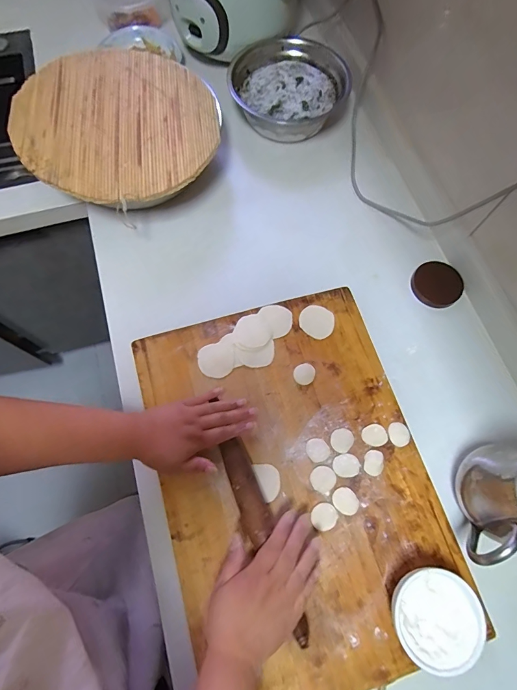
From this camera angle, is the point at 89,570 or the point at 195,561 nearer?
the point at 195,561

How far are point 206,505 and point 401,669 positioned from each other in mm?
295

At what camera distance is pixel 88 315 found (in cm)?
108.7

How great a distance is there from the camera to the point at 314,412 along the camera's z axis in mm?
521

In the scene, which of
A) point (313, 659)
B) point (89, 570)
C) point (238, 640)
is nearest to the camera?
point (238, 640)

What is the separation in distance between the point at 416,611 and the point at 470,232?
21.71 inches

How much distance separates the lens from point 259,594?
39.3 centimetres

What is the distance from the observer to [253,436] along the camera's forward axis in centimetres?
51.2

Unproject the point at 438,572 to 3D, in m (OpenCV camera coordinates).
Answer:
(0.206, 0.260, 0.412)

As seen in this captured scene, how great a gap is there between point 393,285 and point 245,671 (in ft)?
1.821

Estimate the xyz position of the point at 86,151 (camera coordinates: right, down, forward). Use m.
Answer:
(-0.272, -0.305, 0.570)

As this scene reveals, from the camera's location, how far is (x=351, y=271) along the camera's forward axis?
0.625 meters

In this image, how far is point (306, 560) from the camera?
422mm

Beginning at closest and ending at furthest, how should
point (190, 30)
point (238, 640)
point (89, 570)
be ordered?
point (238, 640) < point (89, 570) < point (190, 30)

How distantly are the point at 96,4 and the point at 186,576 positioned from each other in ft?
3.938

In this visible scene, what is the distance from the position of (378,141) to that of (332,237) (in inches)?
10.64

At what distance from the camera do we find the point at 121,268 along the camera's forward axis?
62.3 centimetres

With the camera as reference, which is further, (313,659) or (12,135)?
(12,135)

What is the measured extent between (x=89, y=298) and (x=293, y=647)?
0.915 metres

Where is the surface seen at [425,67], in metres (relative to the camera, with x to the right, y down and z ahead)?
(0.348, -0.581, 0.755)

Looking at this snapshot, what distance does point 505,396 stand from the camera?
56.3 centimetres

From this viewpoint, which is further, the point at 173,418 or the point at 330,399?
the point at 330,399

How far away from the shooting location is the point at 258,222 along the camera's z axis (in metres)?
0.665
